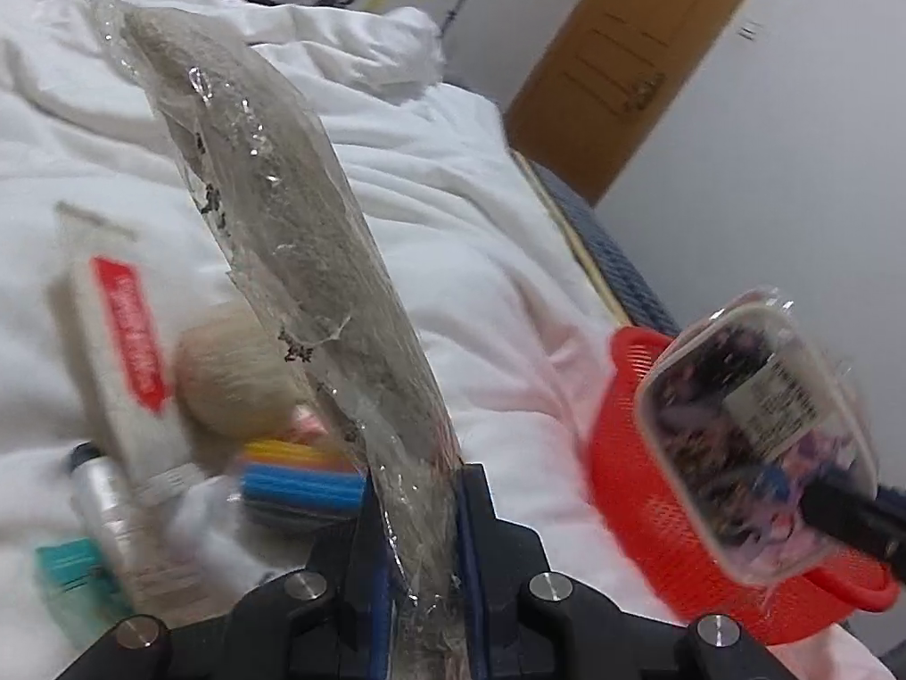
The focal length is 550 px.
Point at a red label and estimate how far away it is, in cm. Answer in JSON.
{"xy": [129, 323], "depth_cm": 22.9}
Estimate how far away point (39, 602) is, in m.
0.139
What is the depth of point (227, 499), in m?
0.241
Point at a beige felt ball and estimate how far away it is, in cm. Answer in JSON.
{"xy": [239, 388], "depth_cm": 23.9}
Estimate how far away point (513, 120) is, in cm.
271.2
